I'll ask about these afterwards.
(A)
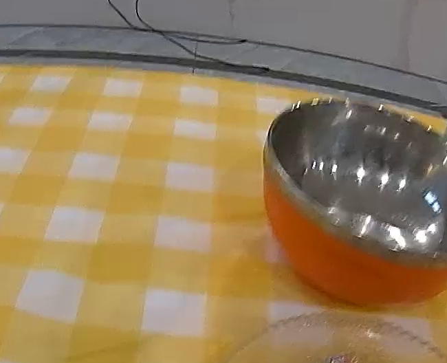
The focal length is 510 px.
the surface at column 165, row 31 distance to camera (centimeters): 154.9
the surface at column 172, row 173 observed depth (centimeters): 32.5
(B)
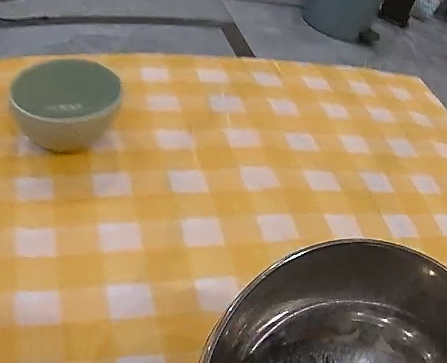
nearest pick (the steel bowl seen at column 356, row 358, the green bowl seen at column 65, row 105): steel bowl
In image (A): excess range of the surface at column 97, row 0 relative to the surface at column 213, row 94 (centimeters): 105.9
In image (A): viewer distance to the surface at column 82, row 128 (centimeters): 35.4
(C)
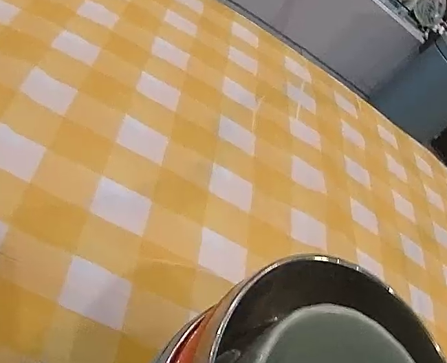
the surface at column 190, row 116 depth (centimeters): 31.4
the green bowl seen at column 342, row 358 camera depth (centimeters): 15.7
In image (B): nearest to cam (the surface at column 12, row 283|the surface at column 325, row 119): surface at column 12, row 283
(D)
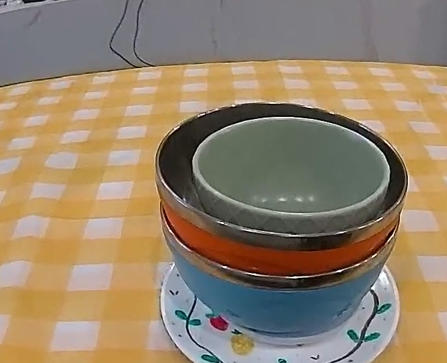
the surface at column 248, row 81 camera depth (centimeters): 60.2
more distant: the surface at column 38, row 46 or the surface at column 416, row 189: surface at column 38, row 46
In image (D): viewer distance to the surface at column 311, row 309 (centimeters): 23.3
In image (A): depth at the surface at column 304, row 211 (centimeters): 21.2
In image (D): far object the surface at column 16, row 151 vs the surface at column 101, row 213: surface at column 16, row 151
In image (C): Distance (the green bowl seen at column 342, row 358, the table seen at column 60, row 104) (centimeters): 18.5
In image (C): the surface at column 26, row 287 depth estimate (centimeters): 18.1
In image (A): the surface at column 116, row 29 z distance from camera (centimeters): 153.5
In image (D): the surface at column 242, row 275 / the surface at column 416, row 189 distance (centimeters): 24.1
